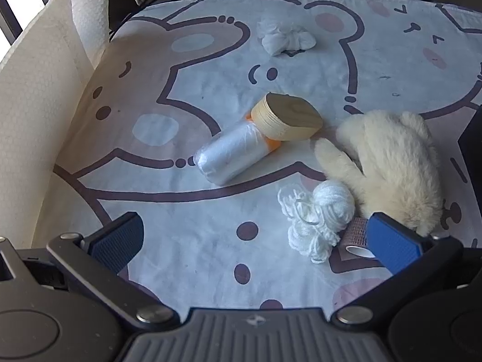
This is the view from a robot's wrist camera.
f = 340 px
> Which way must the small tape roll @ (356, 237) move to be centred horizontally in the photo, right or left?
Left.
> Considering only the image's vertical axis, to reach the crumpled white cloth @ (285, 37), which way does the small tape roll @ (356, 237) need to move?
Up.
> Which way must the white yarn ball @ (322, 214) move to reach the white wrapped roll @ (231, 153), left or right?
Left.
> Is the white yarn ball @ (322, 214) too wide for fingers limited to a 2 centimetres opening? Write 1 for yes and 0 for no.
1
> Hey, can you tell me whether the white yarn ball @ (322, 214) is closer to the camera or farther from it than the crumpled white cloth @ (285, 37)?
Closer.
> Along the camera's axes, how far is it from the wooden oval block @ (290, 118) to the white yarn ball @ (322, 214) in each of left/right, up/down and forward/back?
2.3 centimetres to the right, 8.4 centimetres down and 4.7 centimetres back.
